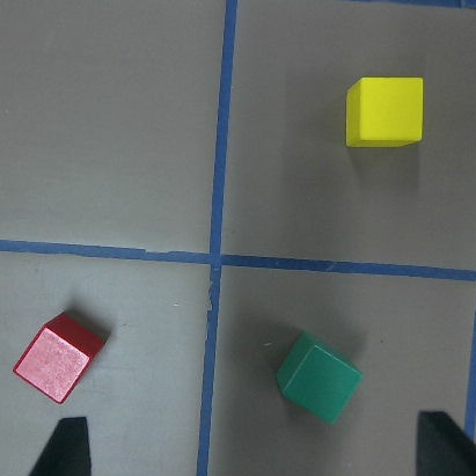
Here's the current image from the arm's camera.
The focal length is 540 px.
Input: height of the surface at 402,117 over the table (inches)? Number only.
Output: 1.9
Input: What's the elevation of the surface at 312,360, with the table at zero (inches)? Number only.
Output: 2.0
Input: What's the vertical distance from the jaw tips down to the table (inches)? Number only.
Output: 12.6
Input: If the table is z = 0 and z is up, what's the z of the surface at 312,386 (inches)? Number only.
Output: 2.0
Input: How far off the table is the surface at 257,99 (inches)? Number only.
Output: 0.0
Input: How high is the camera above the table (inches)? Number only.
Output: 18.8
